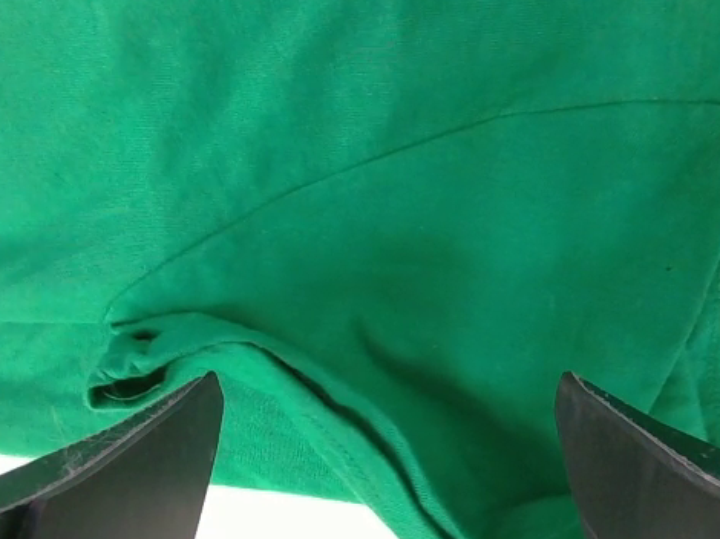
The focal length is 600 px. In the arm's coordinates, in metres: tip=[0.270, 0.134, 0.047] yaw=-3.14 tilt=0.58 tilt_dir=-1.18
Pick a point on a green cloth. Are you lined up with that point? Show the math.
Green cloth: at (391, 184)
Where the gripper would land: (407, 354)
Error right in the picture ~ -0.005 m
Error up in the picture ~ 0.047 m
Picture right, in the arm's axes = (cos(yaw), sin(yaw)) = (cos(-3.14), sin(-3.14)) = (-1.000, -0.002)
Picture up, in the arm's axes = (-sin(yaw), cos(yaw)) = (0.002, -1.000)
Move = error right * picture right + error up * picture up = -0.005 * (-1.000, -0.002) + 0.047 * (0.002, -1.000) = (0.005, -0.047) m
Target = tip + move = (0.270, 0.134) + (0.005, -0.047) = (0.275, 0.087) m
Length of the move = sqrt(0.005**2 + (-0.047)**2) = 0.047 m
Lined up (within 0.02 m)? 0.047 >= 0.02, so no
